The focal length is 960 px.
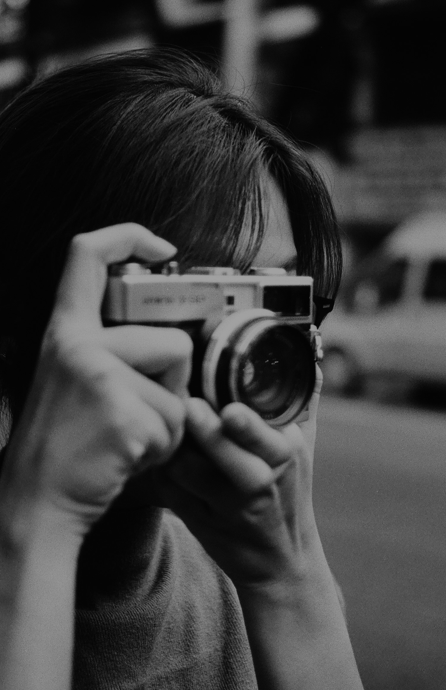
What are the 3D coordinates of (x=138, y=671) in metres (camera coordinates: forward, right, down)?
(0.93, -0.08, 0.31)

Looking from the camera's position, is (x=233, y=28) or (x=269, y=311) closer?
(x=269, y=311)

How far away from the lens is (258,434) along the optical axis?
31.5 inches

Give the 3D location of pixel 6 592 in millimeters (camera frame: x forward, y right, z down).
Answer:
(713, -159, 181)

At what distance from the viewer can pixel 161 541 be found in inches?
40.5

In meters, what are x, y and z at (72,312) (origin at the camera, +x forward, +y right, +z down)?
(0.77, -0.12, -0.03)

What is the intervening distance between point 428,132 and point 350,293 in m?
3.72

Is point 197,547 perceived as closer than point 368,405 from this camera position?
Yes

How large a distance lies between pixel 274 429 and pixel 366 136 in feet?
41.9

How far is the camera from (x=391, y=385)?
9.66m

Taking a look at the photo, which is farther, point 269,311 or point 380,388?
point 380,388

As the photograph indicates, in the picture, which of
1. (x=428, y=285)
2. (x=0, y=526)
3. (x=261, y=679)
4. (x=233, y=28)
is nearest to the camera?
(x=0, y=526)

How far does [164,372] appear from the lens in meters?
0.81

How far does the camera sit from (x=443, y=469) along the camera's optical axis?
21.0ft

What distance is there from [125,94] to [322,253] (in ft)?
0.99

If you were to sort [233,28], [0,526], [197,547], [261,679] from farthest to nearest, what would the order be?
[233,28] → [197,547] → [261,679] → [0,526]

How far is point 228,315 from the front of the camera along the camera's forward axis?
869 millimetres

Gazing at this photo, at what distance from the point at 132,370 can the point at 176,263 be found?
0.47 feet

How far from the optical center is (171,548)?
1.03 metres

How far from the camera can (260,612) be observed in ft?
2.85

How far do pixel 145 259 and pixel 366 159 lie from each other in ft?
41.6

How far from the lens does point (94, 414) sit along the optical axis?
74 cm

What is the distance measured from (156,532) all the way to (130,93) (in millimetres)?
446
